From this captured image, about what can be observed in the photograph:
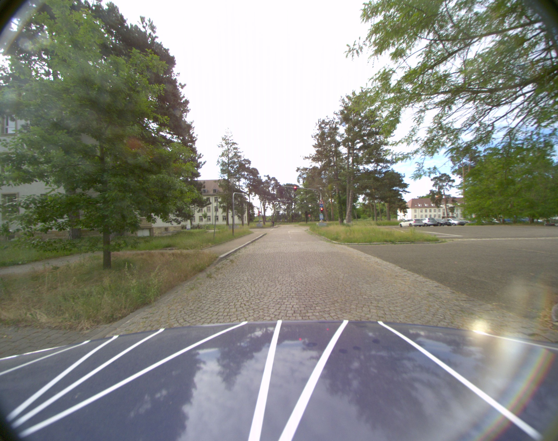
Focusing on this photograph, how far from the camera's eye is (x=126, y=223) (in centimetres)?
572

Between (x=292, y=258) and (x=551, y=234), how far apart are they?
22058mm

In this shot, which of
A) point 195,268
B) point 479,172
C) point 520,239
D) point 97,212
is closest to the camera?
point 479,172

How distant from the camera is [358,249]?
36.8 ft

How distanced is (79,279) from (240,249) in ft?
22.3

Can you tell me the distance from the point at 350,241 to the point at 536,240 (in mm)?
13175

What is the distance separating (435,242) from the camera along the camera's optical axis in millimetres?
12529

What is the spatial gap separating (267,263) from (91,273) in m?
5.65

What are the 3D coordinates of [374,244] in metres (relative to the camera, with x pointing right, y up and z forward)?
(5.99, -1.40, 12.43)

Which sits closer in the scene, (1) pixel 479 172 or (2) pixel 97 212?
(1) pixel 479 172

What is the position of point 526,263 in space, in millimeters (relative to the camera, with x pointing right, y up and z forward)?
(8539, -1420, 6796)

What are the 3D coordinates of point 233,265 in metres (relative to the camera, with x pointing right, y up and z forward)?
(-1.83, -1.67, 7.64)

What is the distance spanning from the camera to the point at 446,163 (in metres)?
3.23

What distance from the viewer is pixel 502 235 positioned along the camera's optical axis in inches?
635

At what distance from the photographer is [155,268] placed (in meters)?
6.72

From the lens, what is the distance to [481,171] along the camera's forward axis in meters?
4.15

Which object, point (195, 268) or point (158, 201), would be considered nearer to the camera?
point (195, 268)

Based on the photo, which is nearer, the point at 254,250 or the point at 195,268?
the point at 195,268

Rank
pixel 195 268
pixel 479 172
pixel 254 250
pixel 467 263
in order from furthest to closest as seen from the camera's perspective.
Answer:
pixel 254 250
pixel 467 263
pixel 195 268
pixel 479 172

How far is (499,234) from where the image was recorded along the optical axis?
16.8 metres

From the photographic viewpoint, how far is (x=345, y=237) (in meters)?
14.0

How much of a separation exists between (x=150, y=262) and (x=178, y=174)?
3485 mm

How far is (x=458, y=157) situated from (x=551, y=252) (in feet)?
36.4
